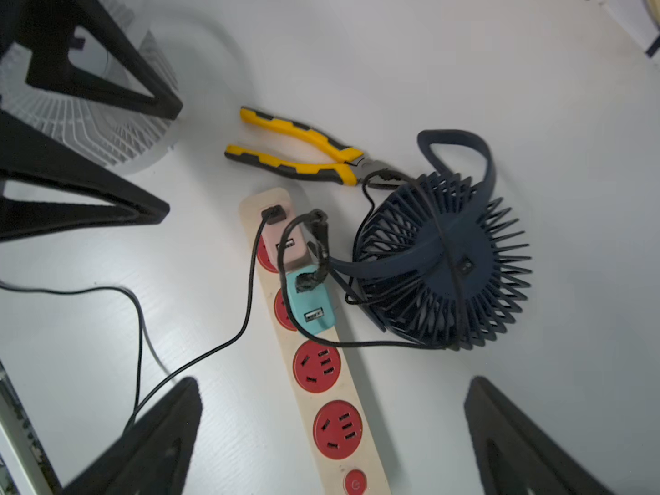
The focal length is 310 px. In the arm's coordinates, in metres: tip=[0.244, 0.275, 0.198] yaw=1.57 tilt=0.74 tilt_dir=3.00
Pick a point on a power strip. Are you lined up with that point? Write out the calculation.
Power strip: at (319, 375)
Spot straight below the gripper: (309, 342)
Gap right in the image ~ 0.008 m
Gap up in the image ~ -0.023 m
Image right, in the arm's axes = (cos(yaw), sin(yaw)) = (cos(1.57), sin(1.57)) = (0.001, 1.000)
Image up, in the arm's axes = (-sin(yaw), cos(yaw)) = (-1.000, 0.001)
Move = gap right * image right + gap up * image up = 0.008 * (0.001, 1.000) + (-0.023) * (-1.000, 0.001) = (0.023, 0.008) m
Goal = tip + move = (0.244, 0.275) + (0.023, 0.008) = (0.267, 0.283) m
Distance to move = sqrt(0.023**2 + 0.008**2) = 0.024 m
Lined up (within 0.02 m)? 0.024 >= 0.02, so no
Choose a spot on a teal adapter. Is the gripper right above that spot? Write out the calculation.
Teal adapter: at (311, 303)
Spot straight below the gripper: (309, 342)
Gap right in the image ~ -0.002 m
Gap up in the image ~ 0.026 m
Image right, in the arm's axes = (cos(yaw), sin(yaw)) = (cos(1.57), sin(1.57)) = (0.001, 1.000)
Image up, in the arm's axes = (-sin(yaw), cos(yaw)) = (-1.000, 0.001)
Move = gap right * image right + gap up * image up = -0.002 * (0.001, 1.000) + 0.026 * (-1.000, 0.001) = (-0.026, -0.002) m
Goal = tip + move = (0.244, 0.275) + (-0.026, -0.002) = (0.218, 0.273) m
Distance to move = sqrt((-0.026)**2 + (-0.002)**2) = 0.026 m
Lined up (within 0.02 m)? 0.026 >= 0.02, so no
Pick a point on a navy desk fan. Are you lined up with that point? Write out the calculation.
Navy desk fan: at (437, 274)
Spot straight below the gripper: (309, 342)
Gap right in the image ~ 0.090 m
Gap up in the image ~ 0.046 m
Image right, in the arm's axes = (cos(yaw), sin(yaw)) = (cos(1.57), sin(1.57)) = (0.001, 1.000)
Image up, in the arm's axes = (-sin(yaw), cos(yaw)) = (-1.000, 0.001)
Move = gap right * image right + gap up * image up = 0.090 * (0.001, 1.000) + 0.046 * (-1.000, 0.001) = (-0.046, 0.090) m
Goal = tip + move = (0.244, 0.275) + (-0.046, 0.090) = (0.198, 0.365) m
Distance to move = sqrt((-0.046)**2 + 0.090**2) = 0.101 m
Lined up (within 0.02 m)? 0.101 >= 0.02, so no
